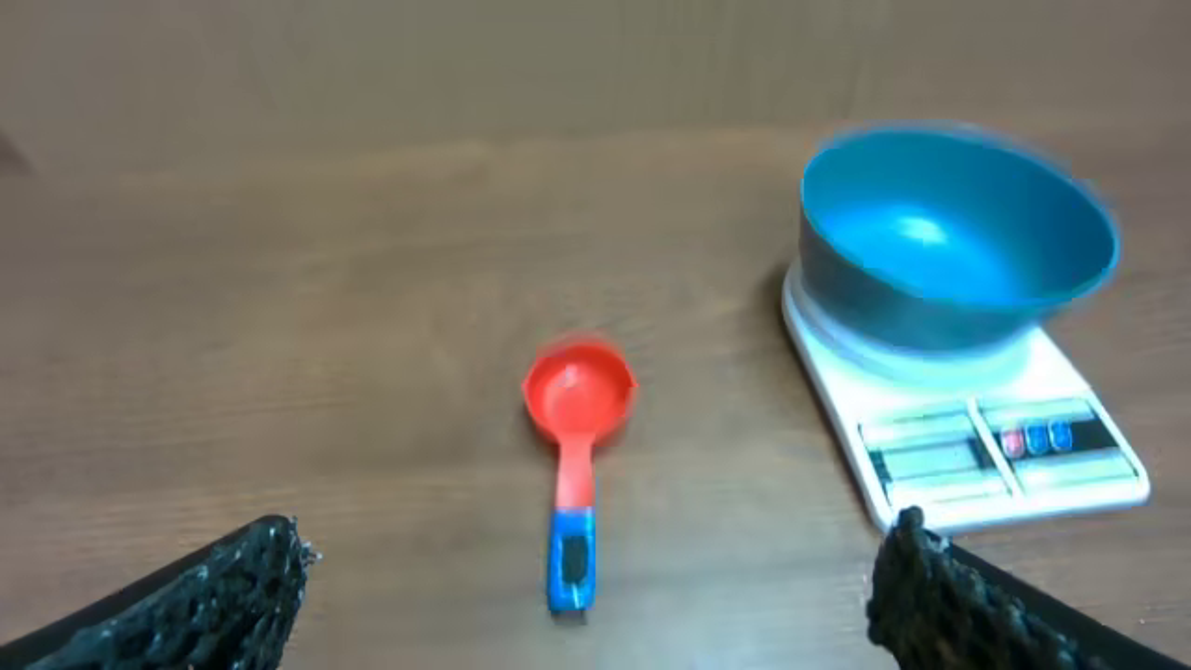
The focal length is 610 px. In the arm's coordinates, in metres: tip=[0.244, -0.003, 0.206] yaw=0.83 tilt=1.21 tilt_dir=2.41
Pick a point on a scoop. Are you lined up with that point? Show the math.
Scoop: pixel (581, 384)
Spot straight below the gripper: below the picture
Gap right in the picture ≈ -0.011 m
Gap up in the picture ≈ 0.192 m
Picture right, in the arm's axes = (cos(yaw), sin(yaw)) = (cos(0.83), sin(0.83)) = (0.675, 0.738)
Picture up, in the arm's axes = (-sin(yaw), cos(yaw)) = (-0.738, 0.675)
Move = gap right · picture right + gap up · picture up = -0.011 · (0.675, 0.738) + 0.192 · (-0.738, 0.675) = (-0.149, 0.121) m
Target = tip + move = (0.244, -0.003) + (-0.149, 0.121) = (0.095, 0.118) m
Distance to move = √((-0.149)² + 0.121²) = 0.192 m
Lined up (within 0.02 m)? 0.192 ≥ 0.02, so no
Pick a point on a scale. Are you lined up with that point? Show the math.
Scale: pixel (981, 440)
Spot straight below the gripper: below the picture
Gap right in the picture ≈ 0.215 m
Gap up in the picture ≈ 0.148 m
Picture right, in the arm's axes = (cos(yaw), sin(yaw)) = (cos(0.83), sin(0.83)) = (0.675, 0.738)
Picture up, in the arm's axes = (-sin(yaw), cos(yaw)) = (-0.738, 0.675)
Move = gap right · picture right + gap up · picture up = 0.215 · (0.675, 0.738) + 0.148 · (-0.738, 0.675) = (0.036, 0.259) m
Target = tip + move = (0.244, -0.003) + (0.036, 0.259) = (0.280, 0.256) m
Distance to move = √(0.036² + 0.259²) = 0.261 m
Lined up (within 0.02 m)? 0.261 ≥ 0.02, so no
